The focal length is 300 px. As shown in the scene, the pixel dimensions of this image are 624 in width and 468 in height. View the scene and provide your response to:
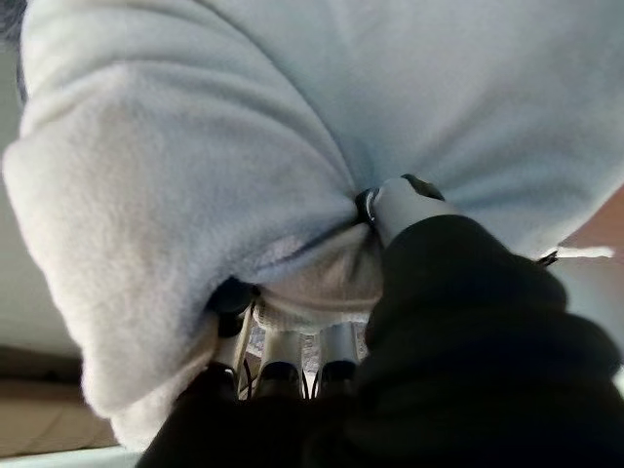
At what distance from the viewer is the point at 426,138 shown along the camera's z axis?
0.369 feet

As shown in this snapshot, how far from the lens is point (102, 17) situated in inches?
3.31

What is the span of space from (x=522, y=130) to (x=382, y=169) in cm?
5.4

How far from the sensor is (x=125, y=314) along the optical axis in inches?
2.94

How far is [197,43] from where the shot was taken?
8.9 cm

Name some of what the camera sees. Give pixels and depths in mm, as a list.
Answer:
- cushion (244, 127): 89 mm

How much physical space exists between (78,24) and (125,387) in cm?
10.1

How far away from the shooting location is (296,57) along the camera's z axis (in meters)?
0.101

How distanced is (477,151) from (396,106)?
0.036 meters

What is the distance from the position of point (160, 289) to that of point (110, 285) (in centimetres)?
1.2

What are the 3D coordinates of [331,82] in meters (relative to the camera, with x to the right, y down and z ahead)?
(0.008, -0.056, 0.106)

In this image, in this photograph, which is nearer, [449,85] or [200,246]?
[200,246]

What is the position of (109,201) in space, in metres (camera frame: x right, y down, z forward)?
(-0.048, -0.009, 0.072)

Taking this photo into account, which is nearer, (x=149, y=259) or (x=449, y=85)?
(x=149, y=259)

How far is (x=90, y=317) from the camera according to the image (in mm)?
75

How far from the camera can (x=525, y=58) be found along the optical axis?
0.351ft

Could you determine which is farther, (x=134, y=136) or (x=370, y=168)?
(x=370, y=168)

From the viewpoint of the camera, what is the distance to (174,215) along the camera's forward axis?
0.077m
